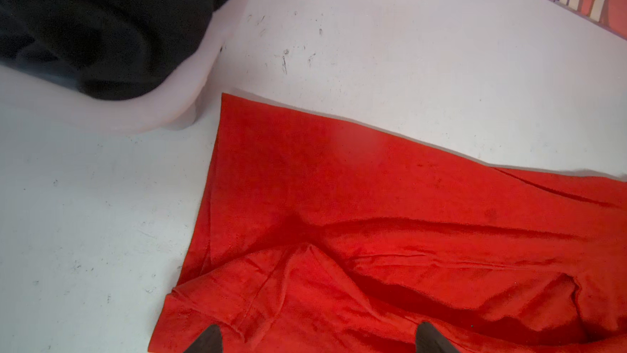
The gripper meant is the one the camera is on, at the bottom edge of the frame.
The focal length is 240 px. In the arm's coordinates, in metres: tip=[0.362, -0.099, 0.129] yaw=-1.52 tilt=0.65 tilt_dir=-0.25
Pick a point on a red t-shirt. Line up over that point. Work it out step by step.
Red t-shirt: at (360, 235)
Where the gripper would land: (284, 293)
Gap right in the picture: about 0.070 m
Gap up in the picture: about 0.043 m
Picture right, in the arm's axes = (cos(yaw), sin(yaw)) = (cos(-1.52), sin(-1.52)) = (0.051, -0.999)
Picture up, in the arm's axes = (-sin(yaw), cos(yaw)) = (0.999, 0.051)
Move = gap right * picture right + gap up * picture up = 0.070 * (0.051, -0.999) + 0.043 * (0.999, 0.051) = (0.047, -0.068) m
Goal = tip + move = (0.362, -0.099) + (0.047, -0.068) = (0.409, -0.167) m
Distance to move = sqrt(0.047^2 + (-0.068)^2) = 0.083 m
Lined up before the move (within 0.02 m)? 0.083 >= 0.02, so no
